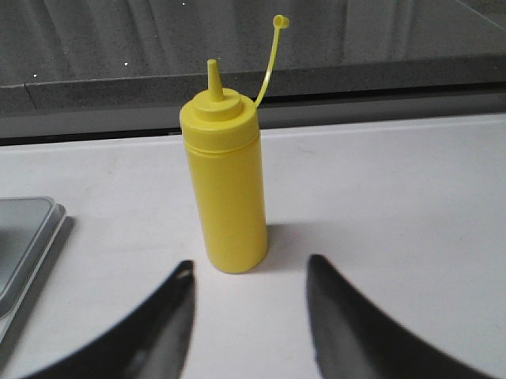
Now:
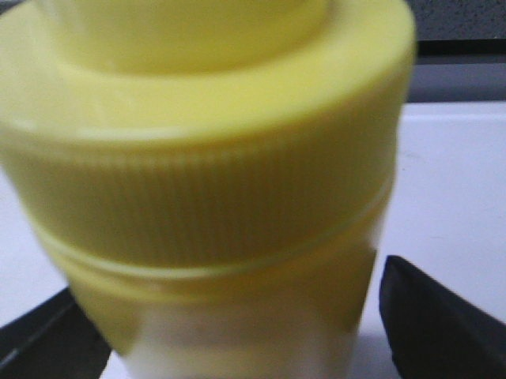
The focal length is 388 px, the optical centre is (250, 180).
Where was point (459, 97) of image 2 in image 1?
[340, 121]
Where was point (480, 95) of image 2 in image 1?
[351, 119]
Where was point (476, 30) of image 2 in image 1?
[338, 87]
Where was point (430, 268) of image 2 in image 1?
[313, 199]
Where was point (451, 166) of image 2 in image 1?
[329, 156]
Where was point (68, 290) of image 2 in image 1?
on the gripper
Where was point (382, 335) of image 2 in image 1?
[289, 225]
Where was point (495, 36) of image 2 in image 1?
[348, 90]
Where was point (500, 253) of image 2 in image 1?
[345, 191]
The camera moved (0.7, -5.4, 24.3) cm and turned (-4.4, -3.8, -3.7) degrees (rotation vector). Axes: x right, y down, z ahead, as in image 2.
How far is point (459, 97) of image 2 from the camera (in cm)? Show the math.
In image 1: (340, 121)
Lens distortion: small
Corrected for the turn = (340, 121) rotated by (4.4, 3.8, 3.7) degrees = (374, 96)
Disparity in x = 374 - 459 = -85 px
Pixels from centre = 374 - 250 = 124 px
Depth = (focal length · move right - pixels from centre · move ahead) / disparity = (388 · 0.7 - 124 · 24.3) / (-85) = (271.6 - 3013.2) / (-85) = -2741.6 / (-85) = 32.3 cm
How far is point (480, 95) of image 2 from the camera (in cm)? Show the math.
In image 1: (351, 119)
Lens distortion: small
Corrected for the turn = (351, 119) rotated by (4.4, 3.8, 3.7) degrees = (386, 94)
Disparity in x = 386 - 480 = -94 px
Pixels from centre = 386 - 250 = 136 px
Depth = (focal length · move right - pixels from centre · move ahead) / disparity = (388 · 0.7 - 136 · 24.3) / (-94) = (271.6 - 3304.8) / (-94) = -3033.2 / (-94) = 32.3 cm
